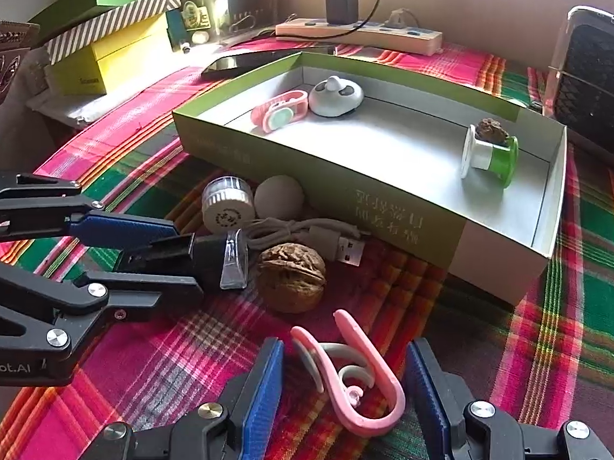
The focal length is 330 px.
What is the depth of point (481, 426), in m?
0.069
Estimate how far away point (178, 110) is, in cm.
19.4
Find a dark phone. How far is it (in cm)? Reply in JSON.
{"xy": [226, 68], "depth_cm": 31.8}
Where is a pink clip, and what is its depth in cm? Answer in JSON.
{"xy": [316, 355], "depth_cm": 11.0}
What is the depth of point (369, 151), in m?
0.210
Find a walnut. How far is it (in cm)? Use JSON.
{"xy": [292, 272], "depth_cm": 12.7}
